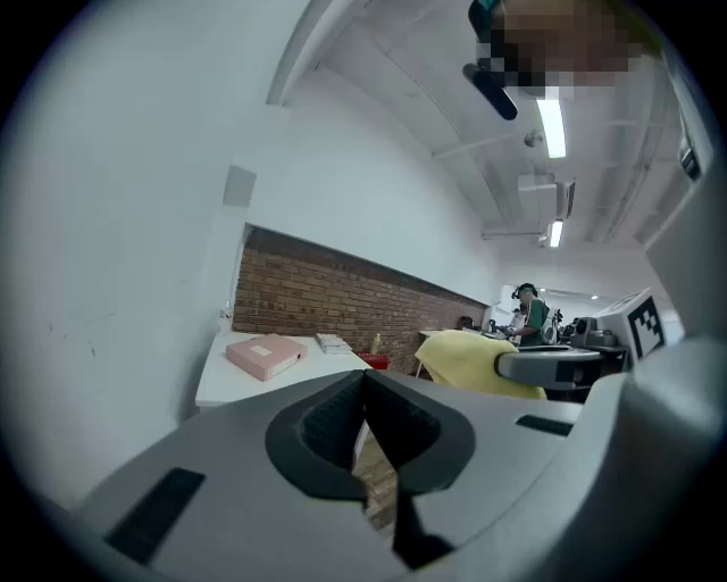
Prompt: From the camera, how far is point (249, 226)?
Response: 39.4 inches

Prompt: need distance point (508, 189) to the cloth at (466, 365)
Not visible? Then just say "null".
Response: 137.8 inches

Prompt: What depth does the camera see the table at (222, 382) at? Not visible? Then just say "null".
Response: 17.8 inches

